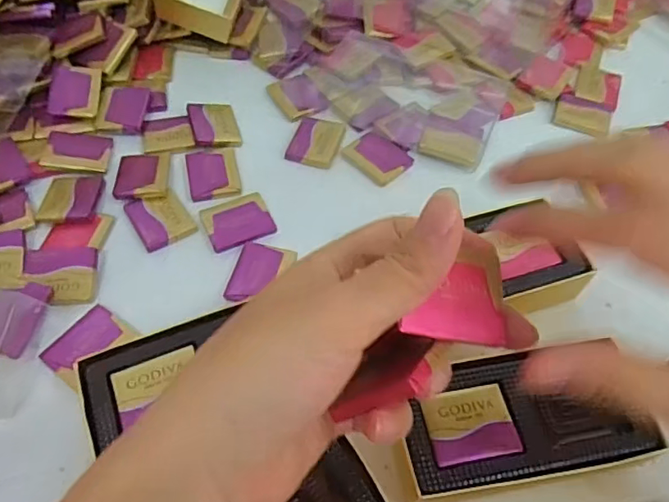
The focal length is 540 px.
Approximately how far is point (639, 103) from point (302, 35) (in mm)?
262

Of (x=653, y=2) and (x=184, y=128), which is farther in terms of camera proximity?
(x=653, y=2)

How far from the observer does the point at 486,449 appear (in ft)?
0.776

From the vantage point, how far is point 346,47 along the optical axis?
419 mm

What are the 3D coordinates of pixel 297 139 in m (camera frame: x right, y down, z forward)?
(-0.026, -0.077, 0.374)

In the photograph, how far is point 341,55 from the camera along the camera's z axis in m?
0.416

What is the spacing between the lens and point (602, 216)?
0.507 ft

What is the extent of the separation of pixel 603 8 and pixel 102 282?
0.444 meters

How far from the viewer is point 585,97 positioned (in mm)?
409

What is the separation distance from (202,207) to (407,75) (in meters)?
0.188

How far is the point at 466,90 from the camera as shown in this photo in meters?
0.402

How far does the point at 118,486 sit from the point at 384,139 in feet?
0.940

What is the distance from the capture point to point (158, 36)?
417 millimetres

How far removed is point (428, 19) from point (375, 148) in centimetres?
14.0

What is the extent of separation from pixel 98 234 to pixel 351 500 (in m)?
0.211

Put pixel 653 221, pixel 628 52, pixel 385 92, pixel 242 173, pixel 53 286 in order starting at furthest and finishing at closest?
pixel 628 52
pixel 385 92
pixel 242 173
pixel 53 286
pixel 653 221

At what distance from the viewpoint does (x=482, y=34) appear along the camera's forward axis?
42.9 centimetres

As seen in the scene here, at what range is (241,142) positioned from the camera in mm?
374

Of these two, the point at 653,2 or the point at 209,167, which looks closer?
the point at 209,167

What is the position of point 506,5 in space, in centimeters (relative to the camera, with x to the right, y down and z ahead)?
(14.1, -20.2, 44.6)

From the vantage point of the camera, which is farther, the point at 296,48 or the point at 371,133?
the point at 296,48

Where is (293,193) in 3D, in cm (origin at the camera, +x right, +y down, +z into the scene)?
(-2.6, -3.6, 34.7)

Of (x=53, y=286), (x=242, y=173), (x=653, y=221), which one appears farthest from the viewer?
(x=242, y=173)
